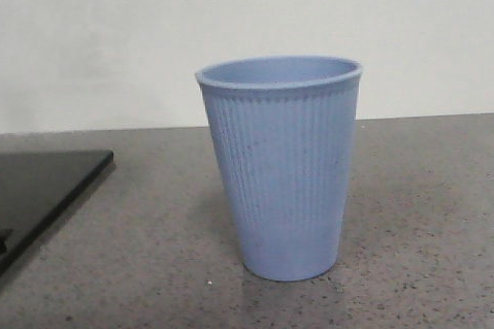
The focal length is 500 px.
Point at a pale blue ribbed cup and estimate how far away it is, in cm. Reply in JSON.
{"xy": [281, 112], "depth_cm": 22.0}
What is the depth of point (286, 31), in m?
0.531
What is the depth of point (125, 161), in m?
0.462
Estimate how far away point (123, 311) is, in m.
0.256
